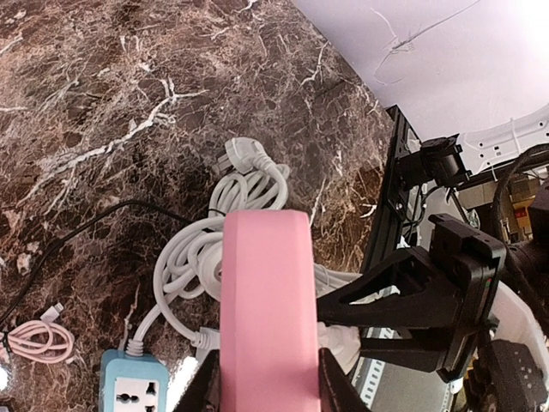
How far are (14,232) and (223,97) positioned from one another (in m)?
0.260

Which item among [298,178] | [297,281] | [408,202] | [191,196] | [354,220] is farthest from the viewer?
[408,202]

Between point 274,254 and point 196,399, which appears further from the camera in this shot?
point 274,254

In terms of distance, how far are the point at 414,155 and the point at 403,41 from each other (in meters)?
0.275

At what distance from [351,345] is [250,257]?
8.5 centimetres

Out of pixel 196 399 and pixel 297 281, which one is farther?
pixel 297 281

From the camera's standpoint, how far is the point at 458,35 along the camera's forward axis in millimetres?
463

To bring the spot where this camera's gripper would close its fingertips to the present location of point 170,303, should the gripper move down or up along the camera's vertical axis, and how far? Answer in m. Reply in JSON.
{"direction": "down", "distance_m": 0.028}

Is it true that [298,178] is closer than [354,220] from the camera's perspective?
Yes

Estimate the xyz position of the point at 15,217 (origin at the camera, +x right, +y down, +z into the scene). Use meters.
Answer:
(-0.195, 0.008, 0.171)

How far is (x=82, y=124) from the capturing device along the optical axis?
22.0 cm

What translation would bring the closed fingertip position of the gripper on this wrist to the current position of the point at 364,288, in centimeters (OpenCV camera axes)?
(5.6, -0.6, 7.1)

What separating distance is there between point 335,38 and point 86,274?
65.9cm

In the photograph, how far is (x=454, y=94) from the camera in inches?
22.55

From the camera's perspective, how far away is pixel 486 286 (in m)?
0.124

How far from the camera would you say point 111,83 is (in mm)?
244

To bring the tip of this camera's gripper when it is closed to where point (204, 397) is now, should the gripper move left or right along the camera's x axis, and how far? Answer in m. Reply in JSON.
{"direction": "left", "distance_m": 0.018}

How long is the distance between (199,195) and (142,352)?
15.3 centimetres

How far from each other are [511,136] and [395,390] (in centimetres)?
44.5

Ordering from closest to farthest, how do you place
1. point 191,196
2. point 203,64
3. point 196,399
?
point 196,399
point 191,196
point 203,64

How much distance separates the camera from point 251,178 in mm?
248

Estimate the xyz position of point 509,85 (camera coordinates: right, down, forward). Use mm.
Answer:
(563, -284, 481)

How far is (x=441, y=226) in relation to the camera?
0.155 metres

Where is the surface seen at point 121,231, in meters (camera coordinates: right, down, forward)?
(-0.121, 0.020, 0.225)

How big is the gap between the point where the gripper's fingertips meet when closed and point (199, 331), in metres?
0.164

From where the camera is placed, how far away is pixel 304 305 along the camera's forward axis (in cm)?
8.7

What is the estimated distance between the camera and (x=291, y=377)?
7.7cm
